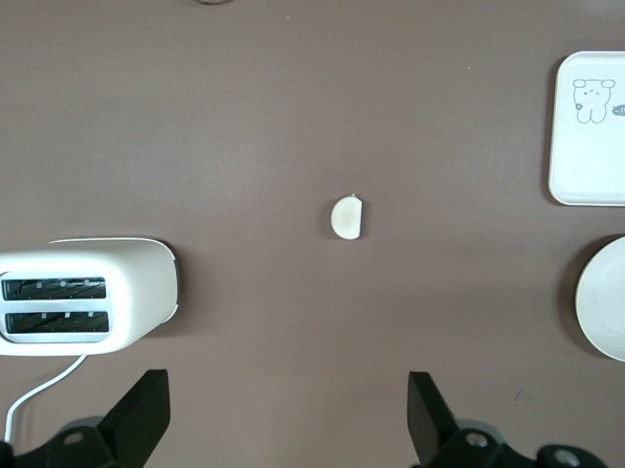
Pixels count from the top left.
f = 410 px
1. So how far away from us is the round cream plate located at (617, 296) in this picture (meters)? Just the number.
0.616
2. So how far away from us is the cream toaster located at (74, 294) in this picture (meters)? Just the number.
0.532
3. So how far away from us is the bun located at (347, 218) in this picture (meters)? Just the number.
0.597
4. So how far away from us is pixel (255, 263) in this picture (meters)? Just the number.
0.630
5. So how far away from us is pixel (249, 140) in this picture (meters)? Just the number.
0.617
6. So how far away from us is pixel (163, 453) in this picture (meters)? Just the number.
0.657
